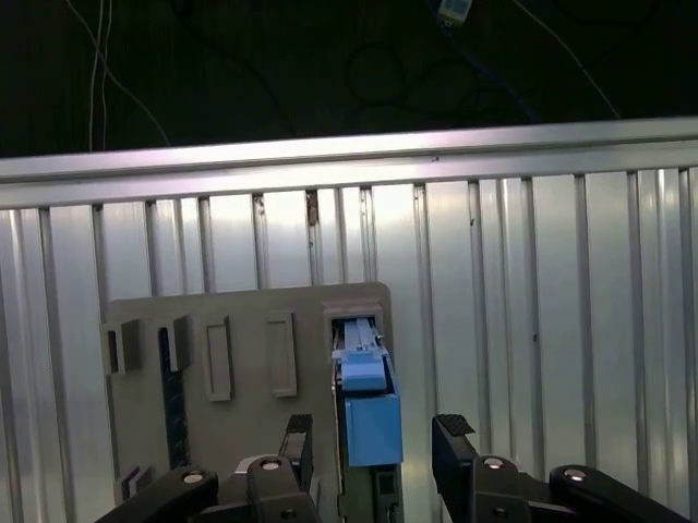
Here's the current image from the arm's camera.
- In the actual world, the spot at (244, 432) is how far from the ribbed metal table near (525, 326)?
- Around 22.2 cm.
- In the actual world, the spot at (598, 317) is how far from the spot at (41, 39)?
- Around 141.8 cm.
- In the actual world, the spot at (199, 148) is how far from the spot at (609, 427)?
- Around 36.8 cm.
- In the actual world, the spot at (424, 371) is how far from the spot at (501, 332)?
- Around 6.4 cm.
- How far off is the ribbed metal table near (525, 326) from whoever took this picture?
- Around 32.3 cm.
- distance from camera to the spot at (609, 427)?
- Around 32.4 cm.
